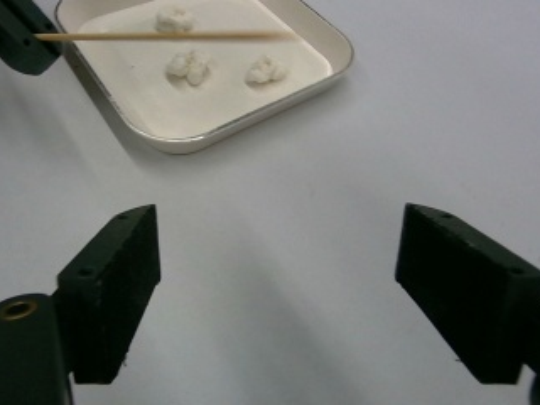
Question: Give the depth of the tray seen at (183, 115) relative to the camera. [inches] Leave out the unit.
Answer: 8.2

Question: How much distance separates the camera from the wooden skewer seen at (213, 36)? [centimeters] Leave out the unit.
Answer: 24.8

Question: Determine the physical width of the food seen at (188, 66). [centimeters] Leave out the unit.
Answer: 2.1

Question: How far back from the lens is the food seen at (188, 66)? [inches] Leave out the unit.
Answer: 8.6

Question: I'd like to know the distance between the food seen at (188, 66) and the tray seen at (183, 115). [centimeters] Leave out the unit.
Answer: 3.3

